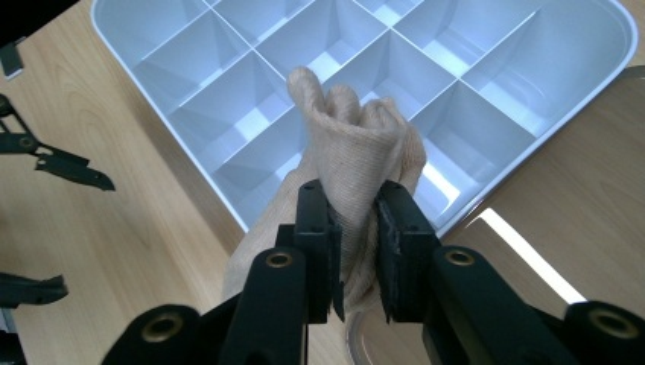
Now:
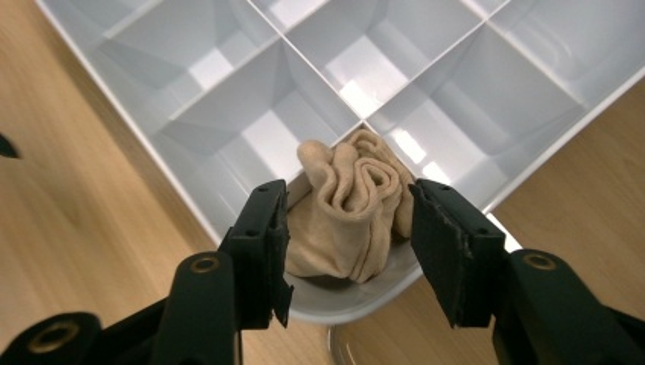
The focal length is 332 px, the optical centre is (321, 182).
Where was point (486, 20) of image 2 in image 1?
[458, 78]
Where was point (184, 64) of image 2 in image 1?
[232, 121]
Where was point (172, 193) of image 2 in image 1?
[221, 221]
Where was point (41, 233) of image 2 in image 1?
[123, 254]
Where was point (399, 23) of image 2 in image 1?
[398, 81]
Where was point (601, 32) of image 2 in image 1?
[563, 79]
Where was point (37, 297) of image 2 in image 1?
[118, 305]
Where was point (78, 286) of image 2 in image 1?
[148, 296]
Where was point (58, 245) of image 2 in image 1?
[134, 264]
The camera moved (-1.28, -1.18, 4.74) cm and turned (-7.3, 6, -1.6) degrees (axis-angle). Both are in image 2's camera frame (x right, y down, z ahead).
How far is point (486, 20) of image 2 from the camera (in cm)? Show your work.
Same point in image 1: (458, 78)
Lens distortion: small
With the camera's turn undone = (458, 78) rotated by (7.3, -6, 1.6) degrees = (428, 38)
Shift in x = 428 - 486 = -58 px
Pixels from centre = 428 - 321 = 107 px
Depth = (focal length * move right - pixels from centre * move ahead) / shift = (332 * (-1.28) - 107 * 4.74) / (-58) = (-424.96 - 507.18) / (-58) = -932.14 / (-58) = 16.1 cm
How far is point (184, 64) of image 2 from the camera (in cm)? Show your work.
Same point in image 1: (232, 121)
Lens distortion: small
With the camera's turn undone = (232, 121) rotated by (7.3, -6, 1.6) degrees = (192, 70)
Shift in x = 192 - 184 = 8 px, too small to triangulate
Depth by eye ≈ 22.0 cm
